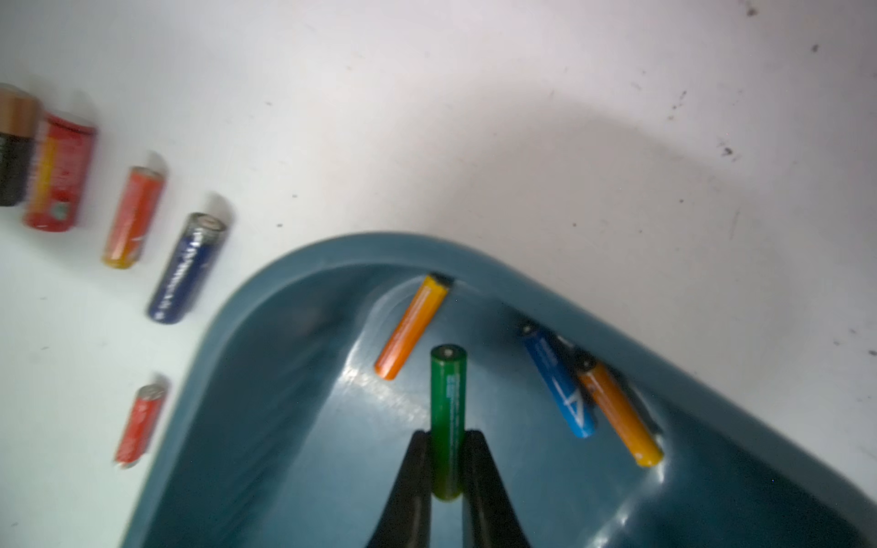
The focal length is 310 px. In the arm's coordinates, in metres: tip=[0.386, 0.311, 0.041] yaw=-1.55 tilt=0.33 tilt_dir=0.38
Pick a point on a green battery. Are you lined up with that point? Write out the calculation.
Green battery: pixel (447, 389)
Where the gripper would land: (440, 448)
Error right in the picture ≈ 0.002 m
Error up in the picture ≈ 0.023 m
Picture right, in the arm's axes = (cos(yaw), sin(yaw)) = (cos(-1.55), sin(-1.55)) = (0.021, -1.000)
Picture up, in the arm's axes = (-sin(yaw), cos(yaw)) = (1.000, 0.021)
Move = error right × picture right + error up × picture up = 0.002 × (0.021, -1.000) + 0.023 × (1.000, 0.021) = (0.023, -0.002) m
New position = tip + move = (0.386, 0.311) + (0.023, -0.002) = (0.409, 0.309) m
Distance to move = √(0.023² + (-0.002)²) = 0.023 m
Lined up (within 0.02 m)? 0.023 ≥ 0.02, so no
